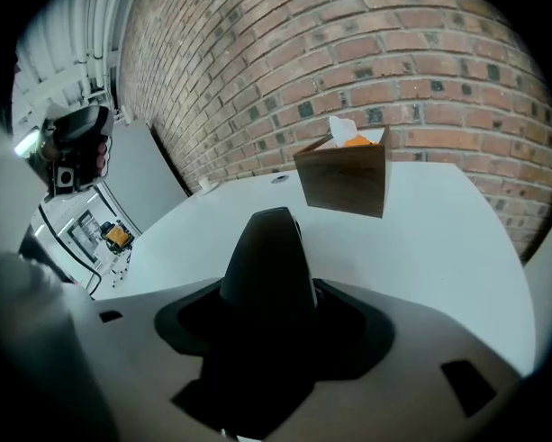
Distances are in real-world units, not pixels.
**Question:** Kindly provide the distance between point (336, 125) and point (209, 158). Roughly is fine.
**Answer:** 739 mm

**Question:** Which would the camera see as farther away: point (188, 112) or the tissue box at (345, 177)?
**Answer:** point (188, 112)

**Question:** Which one is deeper in the image, point (209, 158) or point (337, 238)?
**Answer:** point (209, 158)

**Question:** How far do you reckon the tissue box at (345, 177) is from point (188, 112)? Roughly is fine.
**Answer:** 829 mm

**Question:** Which is the more distant of point (336, 125) and point (155, 149)?
**Answer:** point (155, 149)

**Question:** How much distance separates the camera from point (203, 110)? Roughly is fine.
**Answer:** 469 mm

**Question:** What distance separates point (167, 254) from the camera? Roughly is fine.
**Answer:** 323 mm

